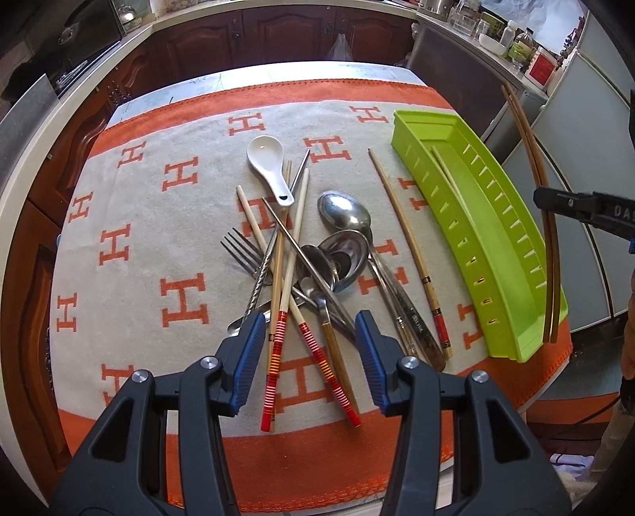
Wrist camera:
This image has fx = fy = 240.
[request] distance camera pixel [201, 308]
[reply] The depth is 19 cm.
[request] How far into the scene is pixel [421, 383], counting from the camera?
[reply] Around 7 cm.
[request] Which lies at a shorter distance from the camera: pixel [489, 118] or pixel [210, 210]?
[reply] Pixel [210, 210], I think.
